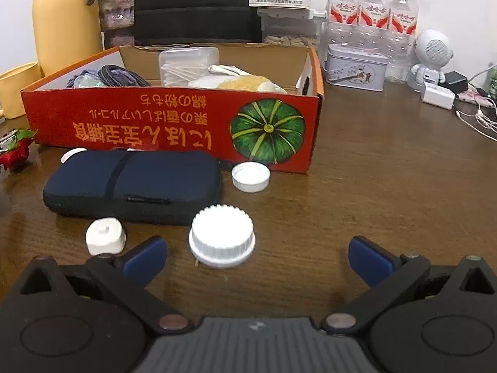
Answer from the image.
If this photo were flipped upside down, would the ribbed white cap at (222, 236) appear below the smooth white cap at (251, 176)?
no
If you faced the camera, which of your ears, left or right, would be farther from the dark blue zip case at (133, 184)?
left
